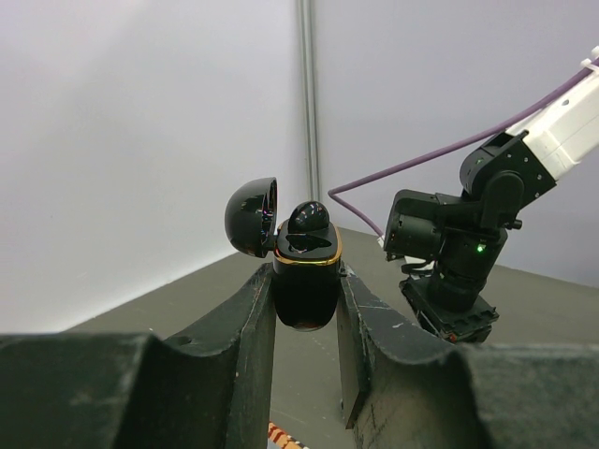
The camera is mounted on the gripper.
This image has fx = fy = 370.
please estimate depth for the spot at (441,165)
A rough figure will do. 805mm
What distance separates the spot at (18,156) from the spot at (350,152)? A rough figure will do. 700mm
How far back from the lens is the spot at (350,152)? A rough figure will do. 964mm
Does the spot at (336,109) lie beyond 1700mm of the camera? No
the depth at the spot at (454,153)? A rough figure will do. 777mm
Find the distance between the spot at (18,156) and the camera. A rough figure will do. 551mm
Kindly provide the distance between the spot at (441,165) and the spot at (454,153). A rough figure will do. 38mm
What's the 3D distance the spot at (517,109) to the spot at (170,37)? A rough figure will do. 670mm
